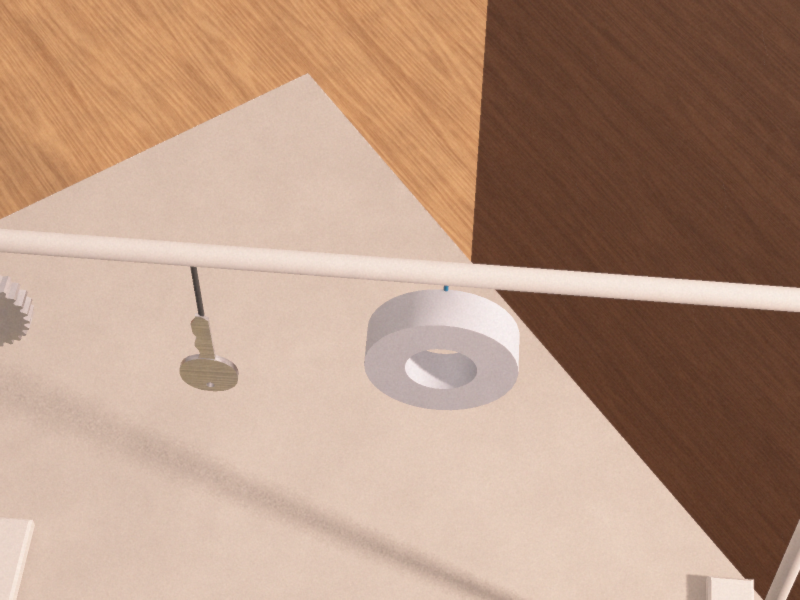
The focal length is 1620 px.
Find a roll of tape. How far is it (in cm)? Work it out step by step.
Pixel: (446, 329)
Endpoints: (365, 349), (518, 349)
Span in pixels = 518 - 365 = 153 px
True span ~ 6.7 cm
Depth = focal length * true span / span in pixels = 1620 * 6.7 / 153 = 70.9 cm
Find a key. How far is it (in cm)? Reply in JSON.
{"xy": [207, 363], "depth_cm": 76.0}
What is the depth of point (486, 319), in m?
0.70
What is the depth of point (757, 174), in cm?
120.0
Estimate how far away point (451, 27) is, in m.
2.69
